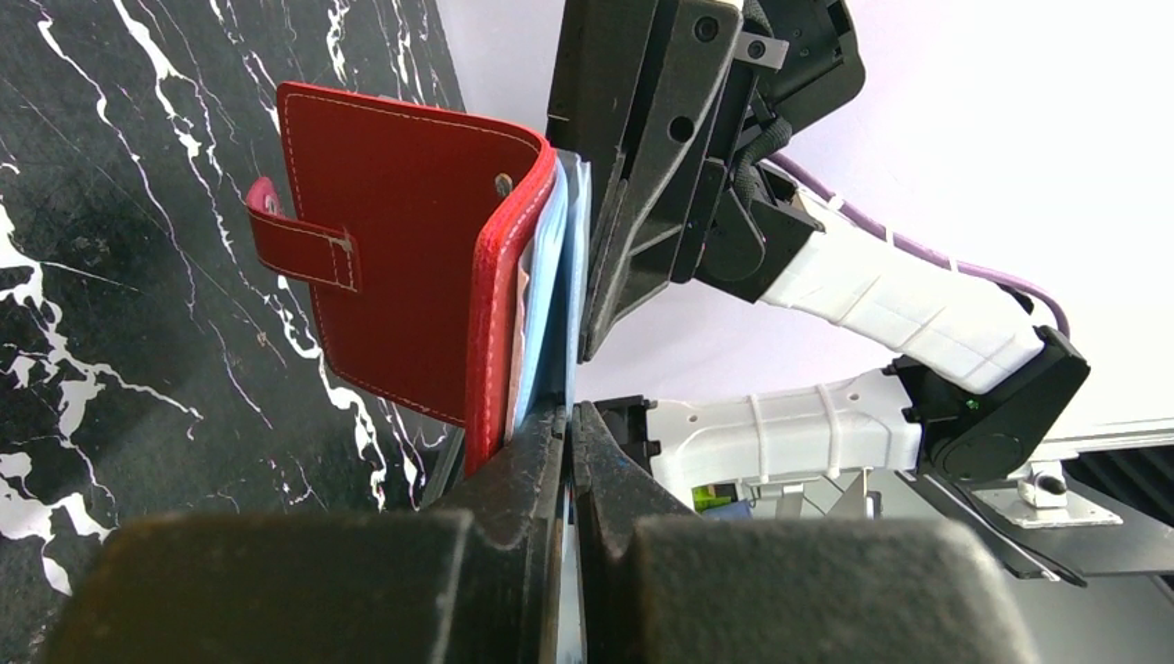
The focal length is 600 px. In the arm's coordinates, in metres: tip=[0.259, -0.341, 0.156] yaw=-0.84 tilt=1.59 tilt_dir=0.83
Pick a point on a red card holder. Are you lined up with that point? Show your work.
Red card holder: at (421, 180)
Going straight down, the gripper lands at: (71, 470)
Error right in the image ≈ -0.045 m (as if seen from straight overhead; perspective puts the point's pixel right of the landing spot)
Error up in the image ≈ 0.046 m
Image right, in the arm's axes = (cos(yaw), sin(yaw)) = (cos(-0.84), sin(-0.84)) = (0.667, -0.745)
Image up, in the arm's axes = (-sin(yaw), cos(yaw)) = (0.745, 0.667)
Move = error right · image right + error up · image up = -0.045 · (0.667, -0.745) + 0.046 · (0.745, 0.667) = (0.004, 0.064) m
Target = tip + move = (0.259, -0.341) + (0.004, 0.064) = (0.263, -0.277) m
Length of the move = √(0.004² + 0.064²) = 0.064 m
Lined up (within 0.02 m)? 0.064 ≥ 0.02, so no
